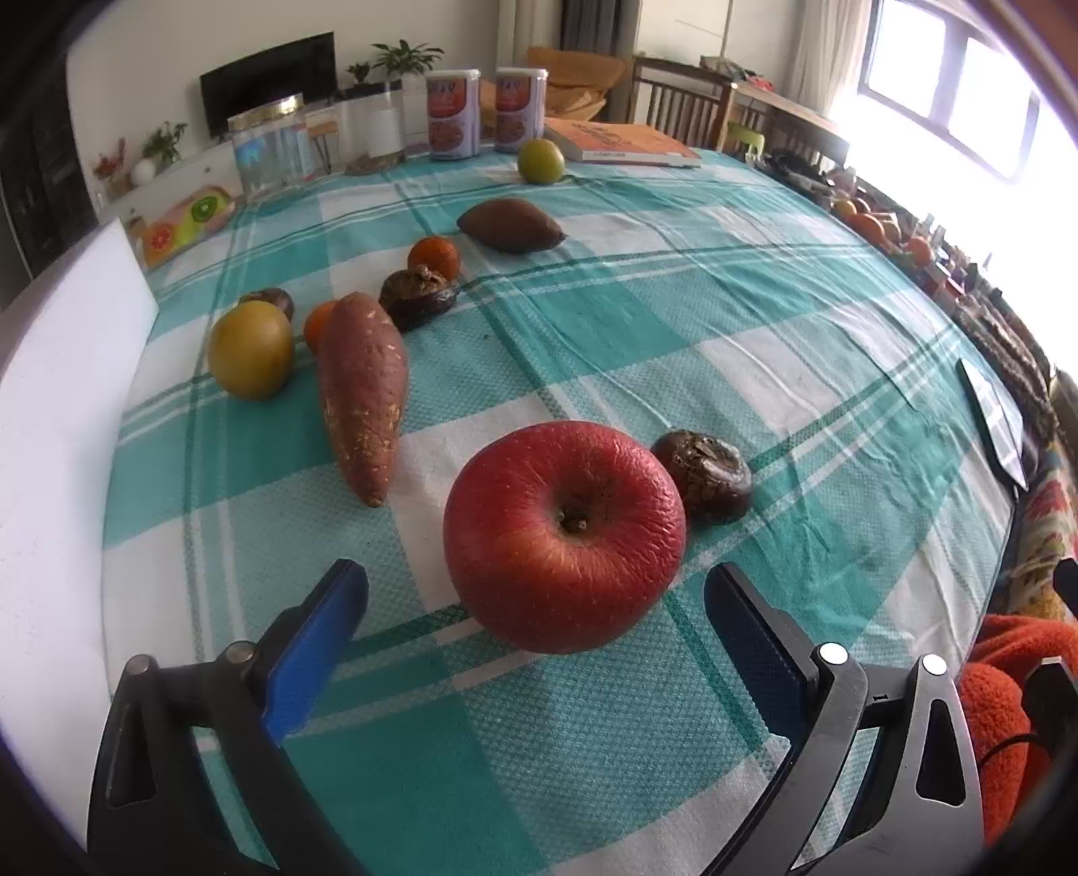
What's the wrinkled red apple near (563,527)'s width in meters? 0.063 m.
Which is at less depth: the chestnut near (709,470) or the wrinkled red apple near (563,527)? The wrinkled red apple.
